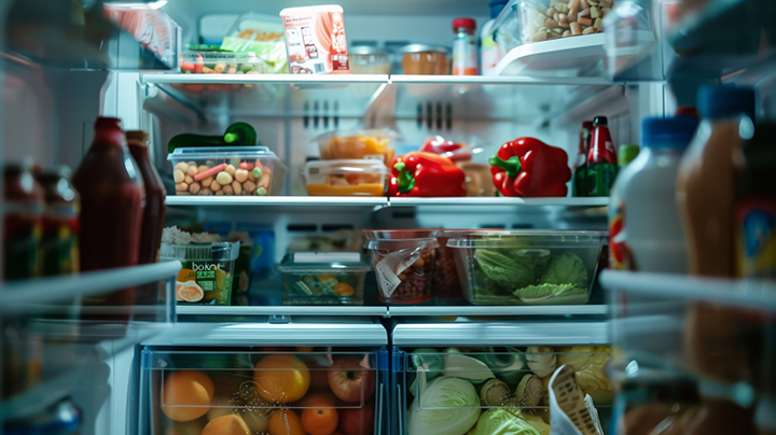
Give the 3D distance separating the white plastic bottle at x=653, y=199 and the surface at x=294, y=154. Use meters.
approx. 0.873 m
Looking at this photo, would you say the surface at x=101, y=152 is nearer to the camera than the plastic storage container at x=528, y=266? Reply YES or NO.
YES
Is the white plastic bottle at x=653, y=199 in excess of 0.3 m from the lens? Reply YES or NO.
YES
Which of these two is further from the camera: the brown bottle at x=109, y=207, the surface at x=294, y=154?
the surface at x=294, y=154
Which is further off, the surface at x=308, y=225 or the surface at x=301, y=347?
the surface at x=308, y=225
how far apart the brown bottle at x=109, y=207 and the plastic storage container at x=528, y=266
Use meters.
approx. 0.662 m
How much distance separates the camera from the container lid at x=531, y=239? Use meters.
approx. 1.102 m
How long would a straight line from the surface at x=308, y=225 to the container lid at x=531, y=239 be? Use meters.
approx. 0.465 m
